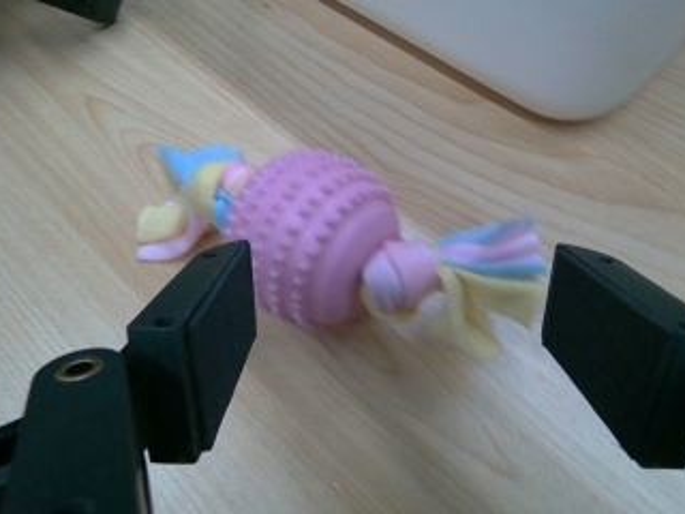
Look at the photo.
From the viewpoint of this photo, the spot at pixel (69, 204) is 20.4 centimeters away.
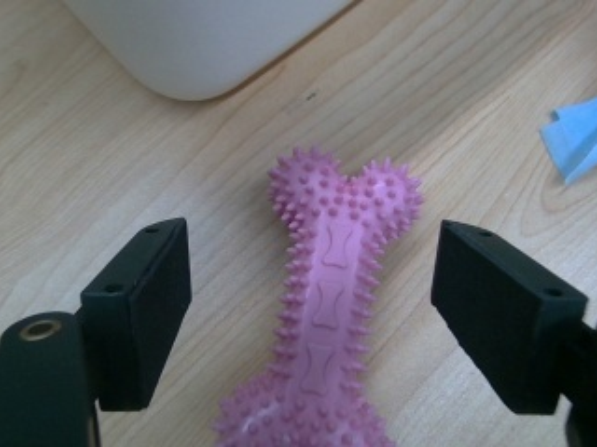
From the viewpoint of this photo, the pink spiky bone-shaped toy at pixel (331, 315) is 13.3 centimeters away.
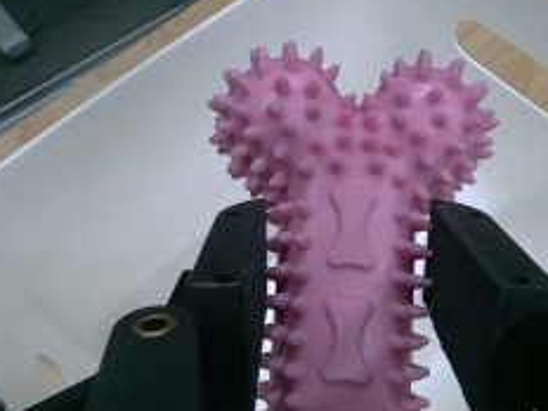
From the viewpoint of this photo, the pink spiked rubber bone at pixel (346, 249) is 8.4 centimeters away.
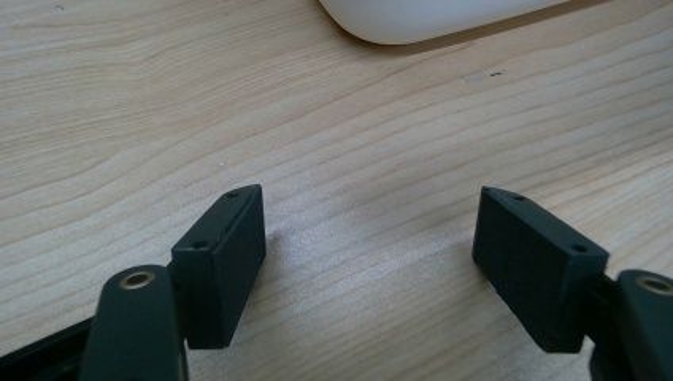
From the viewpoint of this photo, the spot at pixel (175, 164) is 12.4 centimeters away.
